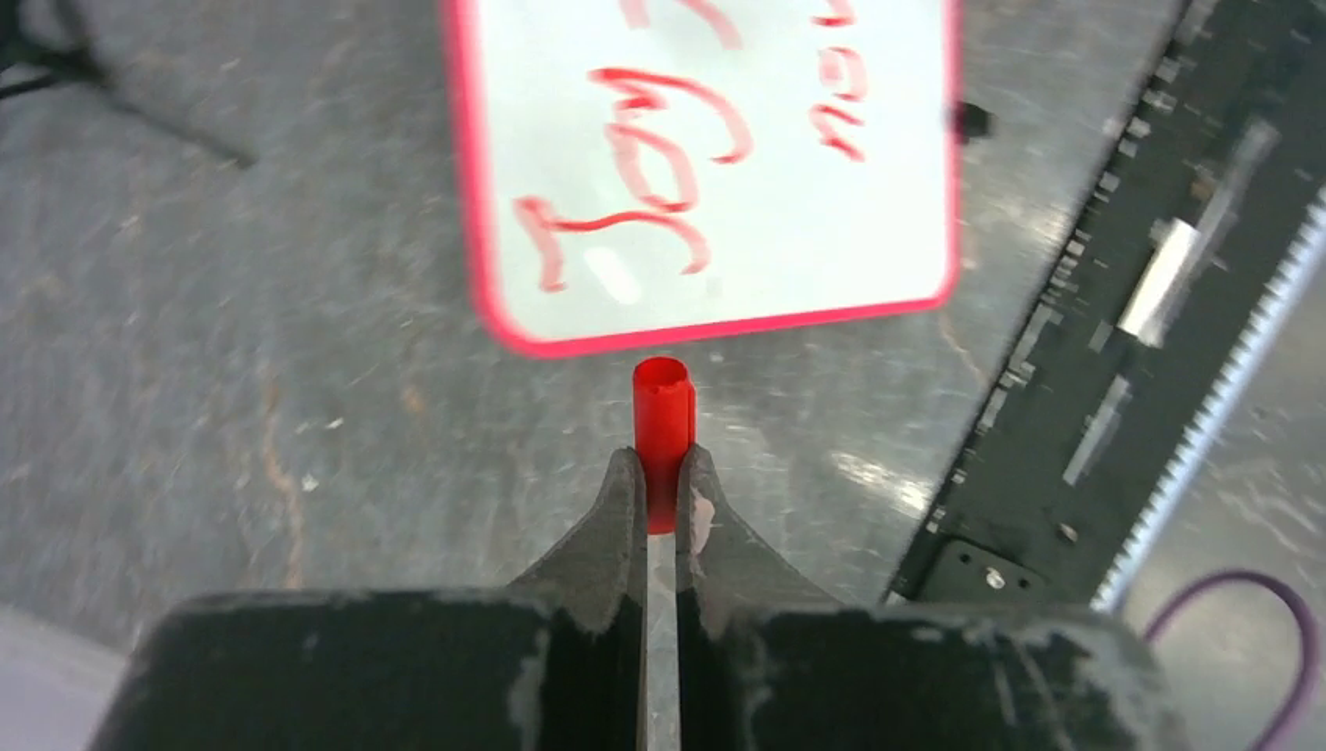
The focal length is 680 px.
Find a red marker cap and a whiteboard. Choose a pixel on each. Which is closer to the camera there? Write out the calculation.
Red marker cap: at (660, 382), depth: about 12.8 cm
Whiteboard: at (706, 141), depth: about 27.0 cm
Compare the depths: 12.8 < 27.0
Answer: red marker cap
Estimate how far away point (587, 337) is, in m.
0.24
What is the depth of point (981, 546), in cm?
42.6
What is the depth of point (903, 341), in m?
0.41
